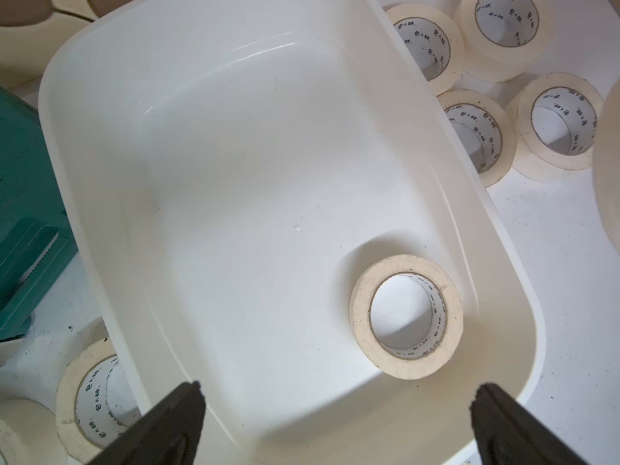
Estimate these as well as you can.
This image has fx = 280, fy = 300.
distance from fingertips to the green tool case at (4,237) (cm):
36.6
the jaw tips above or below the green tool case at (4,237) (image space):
below
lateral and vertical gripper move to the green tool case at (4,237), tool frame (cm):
31.8 to the left; 3.3 down
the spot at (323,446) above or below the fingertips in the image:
below
